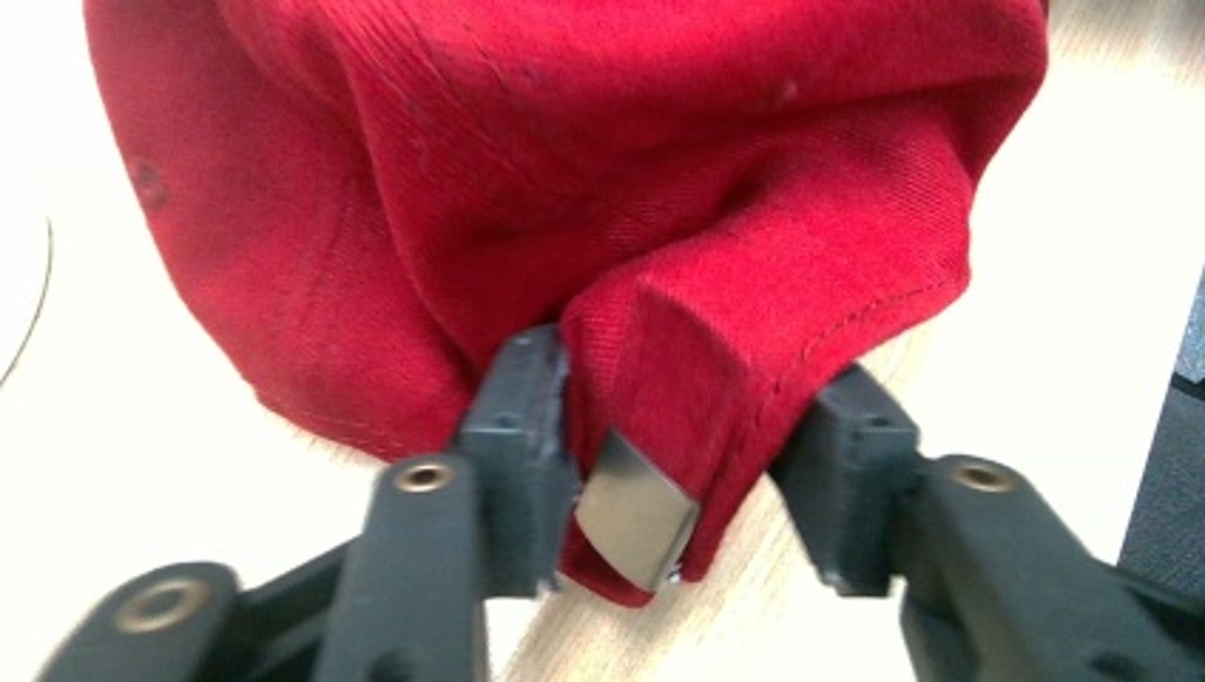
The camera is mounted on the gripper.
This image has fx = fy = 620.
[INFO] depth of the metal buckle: 0.086 metres
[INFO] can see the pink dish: no
